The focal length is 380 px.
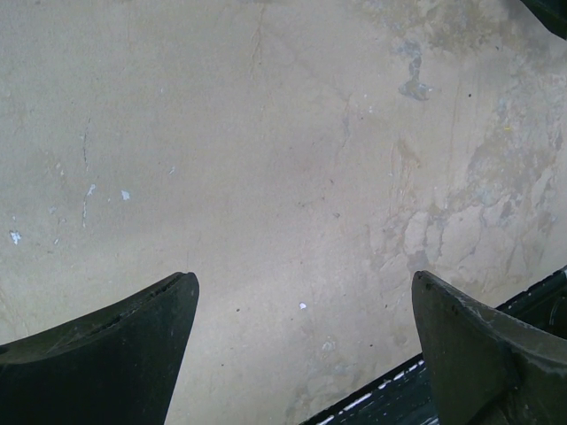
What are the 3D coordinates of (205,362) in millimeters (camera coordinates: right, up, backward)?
(-61, -118, -305)

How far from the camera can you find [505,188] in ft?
1.280

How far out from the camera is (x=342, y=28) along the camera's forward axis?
33.3 cm

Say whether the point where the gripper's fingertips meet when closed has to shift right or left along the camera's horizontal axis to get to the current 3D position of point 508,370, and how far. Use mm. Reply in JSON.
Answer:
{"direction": "right", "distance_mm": 36}

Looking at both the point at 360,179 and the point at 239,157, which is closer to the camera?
the point at 239,157

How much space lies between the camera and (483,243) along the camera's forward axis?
383mm

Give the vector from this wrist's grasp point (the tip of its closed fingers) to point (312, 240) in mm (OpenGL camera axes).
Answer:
(17, 1, -181)

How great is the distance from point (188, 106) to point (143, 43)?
0.053m

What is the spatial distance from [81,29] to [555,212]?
493 millimetres

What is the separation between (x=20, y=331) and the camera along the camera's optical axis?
271 millimetres

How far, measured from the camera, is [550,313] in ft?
1.285

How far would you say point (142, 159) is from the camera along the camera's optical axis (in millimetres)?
291

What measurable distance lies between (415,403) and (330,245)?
0.182 m

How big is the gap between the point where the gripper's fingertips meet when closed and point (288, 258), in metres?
0.176

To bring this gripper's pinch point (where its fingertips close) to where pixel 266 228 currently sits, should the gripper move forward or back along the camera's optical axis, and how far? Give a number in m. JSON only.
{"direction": "forward", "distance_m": 0.169}

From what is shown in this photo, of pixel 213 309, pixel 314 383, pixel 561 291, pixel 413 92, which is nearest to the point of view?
pixel 213 309

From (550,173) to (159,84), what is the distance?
16.51 inches

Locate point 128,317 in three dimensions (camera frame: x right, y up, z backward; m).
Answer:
(-0.038, -0.026, -0.099)

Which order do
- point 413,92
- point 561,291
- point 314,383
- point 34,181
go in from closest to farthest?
point 34,181 < point 314,383 < point 413,92 < point 561,291

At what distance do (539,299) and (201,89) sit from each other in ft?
1.352

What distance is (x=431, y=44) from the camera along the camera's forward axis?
1.183 feet

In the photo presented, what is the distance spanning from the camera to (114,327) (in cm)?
9.3

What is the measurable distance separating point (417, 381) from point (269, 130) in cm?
27.5

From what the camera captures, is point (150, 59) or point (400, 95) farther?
point (400, 95)

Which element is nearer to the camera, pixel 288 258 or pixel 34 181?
pixel 34 181

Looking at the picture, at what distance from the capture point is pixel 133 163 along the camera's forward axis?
289mm

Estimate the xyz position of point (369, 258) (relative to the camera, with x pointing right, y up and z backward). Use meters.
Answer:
(0.080, -0.042, -0.345)
